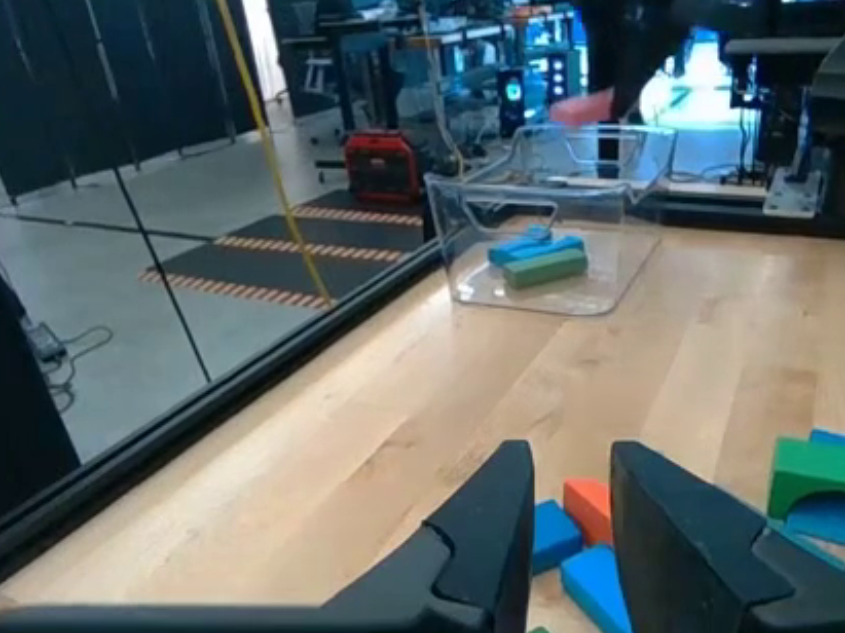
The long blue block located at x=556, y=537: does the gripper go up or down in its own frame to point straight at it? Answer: Down.
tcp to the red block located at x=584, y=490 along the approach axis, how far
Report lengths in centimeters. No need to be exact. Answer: 18 cm.
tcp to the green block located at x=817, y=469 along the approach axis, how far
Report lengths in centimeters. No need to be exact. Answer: 18 cm.
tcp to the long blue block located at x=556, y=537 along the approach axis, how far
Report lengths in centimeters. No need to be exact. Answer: 16 cm.
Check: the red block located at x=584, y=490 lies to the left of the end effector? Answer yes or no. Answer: No.
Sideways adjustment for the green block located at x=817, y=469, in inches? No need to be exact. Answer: Right: 5 in.
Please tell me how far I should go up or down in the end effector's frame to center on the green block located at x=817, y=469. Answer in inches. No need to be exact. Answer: Down: 4 in.
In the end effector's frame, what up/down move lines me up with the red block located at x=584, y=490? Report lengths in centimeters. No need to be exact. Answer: Down: 10 cm.
